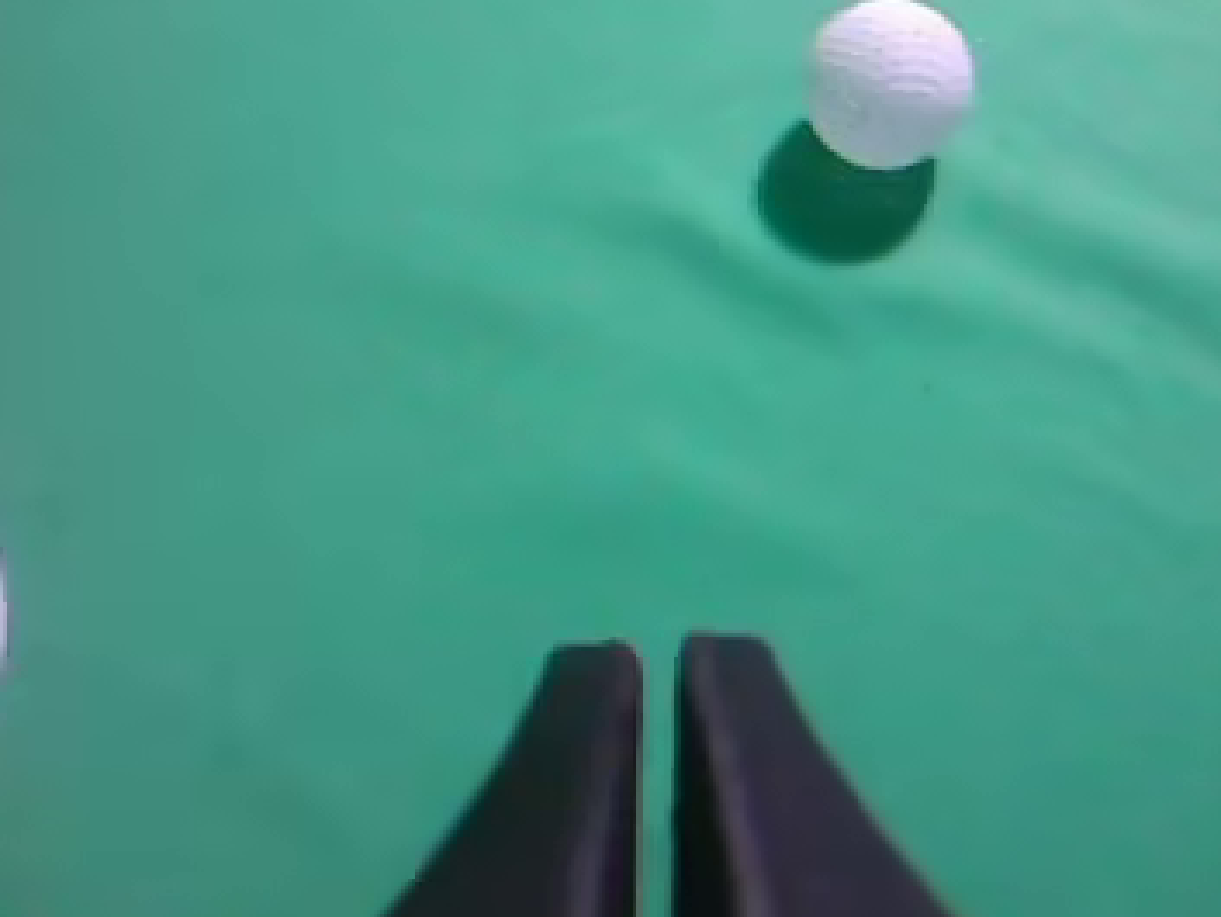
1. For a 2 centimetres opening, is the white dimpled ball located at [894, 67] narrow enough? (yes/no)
No
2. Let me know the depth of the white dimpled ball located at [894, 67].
Approx. 374 millimetres
